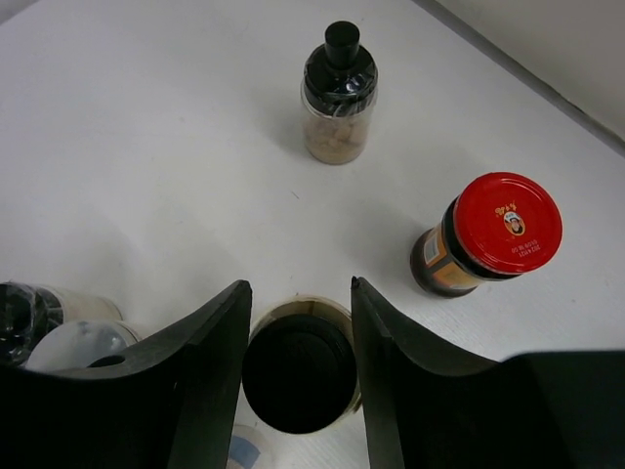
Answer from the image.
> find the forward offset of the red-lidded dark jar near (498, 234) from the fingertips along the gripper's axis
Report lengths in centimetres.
6.9 cm
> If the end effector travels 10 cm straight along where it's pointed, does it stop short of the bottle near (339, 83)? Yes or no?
Yes
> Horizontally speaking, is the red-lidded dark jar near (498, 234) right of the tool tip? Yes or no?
Yes
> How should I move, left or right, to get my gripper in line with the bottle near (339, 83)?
Right
